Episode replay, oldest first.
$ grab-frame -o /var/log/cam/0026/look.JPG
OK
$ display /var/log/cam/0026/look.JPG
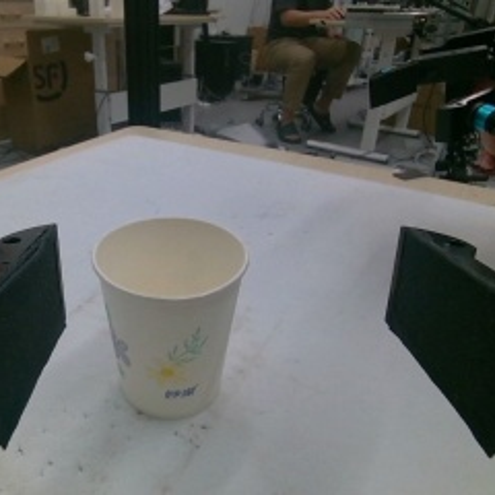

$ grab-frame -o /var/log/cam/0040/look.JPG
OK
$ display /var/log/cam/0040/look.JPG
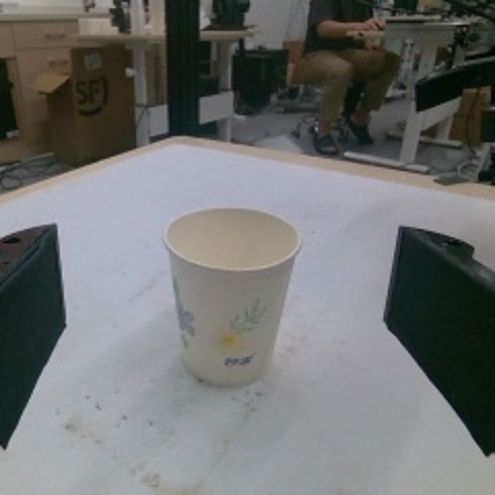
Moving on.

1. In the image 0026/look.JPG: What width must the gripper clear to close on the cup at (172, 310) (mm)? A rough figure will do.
55
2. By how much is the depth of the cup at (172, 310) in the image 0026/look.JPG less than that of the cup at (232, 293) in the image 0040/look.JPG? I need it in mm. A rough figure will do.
31
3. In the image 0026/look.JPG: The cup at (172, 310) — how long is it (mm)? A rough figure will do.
99
